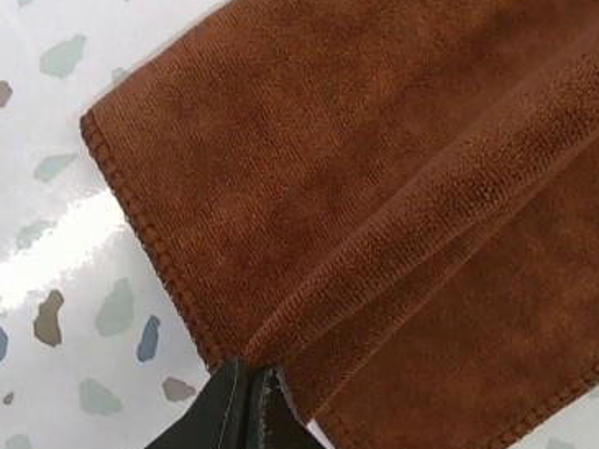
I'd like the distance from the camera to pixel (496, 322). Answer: 21.1 cm.
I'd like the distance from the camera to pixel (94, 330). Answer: 21.1 cm.
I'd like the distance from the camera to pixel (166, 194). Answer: 20.5 cm.
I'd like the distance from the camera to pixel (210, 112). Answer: 20.4 cm.
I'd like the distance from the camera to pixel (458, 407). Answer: 21.4 cm.
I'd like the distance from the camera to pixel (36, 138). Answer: 20.6 cm.
